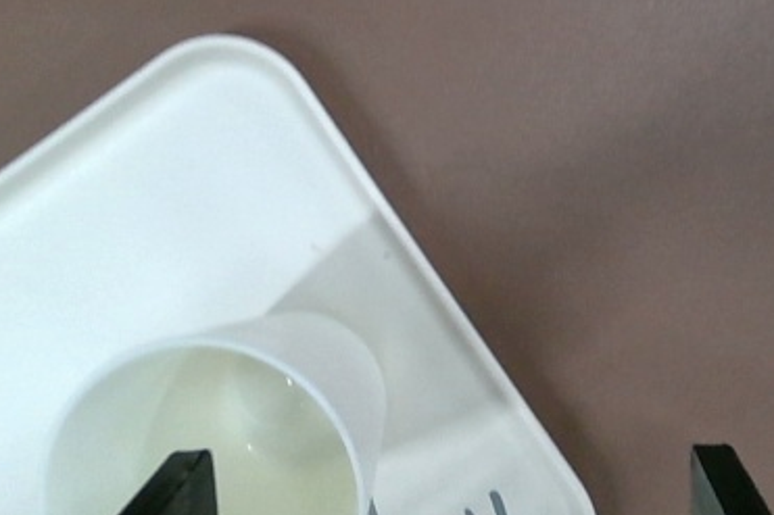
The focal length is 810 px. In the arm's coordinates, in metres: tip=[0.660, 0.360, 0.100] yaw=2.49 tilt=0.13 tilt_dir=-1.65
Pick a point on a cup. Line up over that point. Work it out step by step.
Cup: at (295, 449)
Where the gripper would land: (490, 349)
Error right in the picture ≈ -0.060 m
Error up in the picture ≈ -0.028 m
Picture right, in the arm's axes = (cos(yaw), sin(yaw)) = (cos(2.49), sin(2.49)) = (-0.795, 0.606)
Picture up, in the arm's axes = (-sin(yaw), cos(yaw)) = (-0.606, -0.795)
Move = error right * picture right + error up * picture up = -0.060 * (-0.795, 0.606) + (-0.028) * (-0.606, -0.795) = (0.065, -0.014) m
Target = tip + move = (0.660, 0.360) + (0.065, -0.014) = (0.725, 0.346) m
Length of the move = sqrt(0.065^2 + (-0.014)^2) = 0.066 m
Lined up already (within 0.02 m)? 0.066 >= 0.02, so no
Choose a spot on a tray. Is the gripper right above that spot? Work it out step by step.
Tray: at (201, 199)
Where the gripper would land: (490, 349)
Error right in the picture ≈ -0.095 m
Error up in the picture ≈ 0.049 m
Picture right, in the arm's axes = (cos(yaw), sin(yaw)) = (cos(2.49), sin(2.49)) = (-0.795, 0.606)
Picture up, in the arm's axes = (-sin(yaw), cos(yaw)) = (-0.606, -0.795)
Move = error right * picture right + error up * picture up = -0.095 * (-0.795, 0.606) + 0.049 * (-0.606, -0.795) = (0.046, -0.097) m
Target = tip + move = (0.660, 0.360) + (0.046, -0.097) = (0.706, 0.263) m
Length of the move = sqrt(0.046^2 + (-0.097)^2) = 0.107 m
Lined up (within 0.02 m)? 0.107 >= 0.02, so no
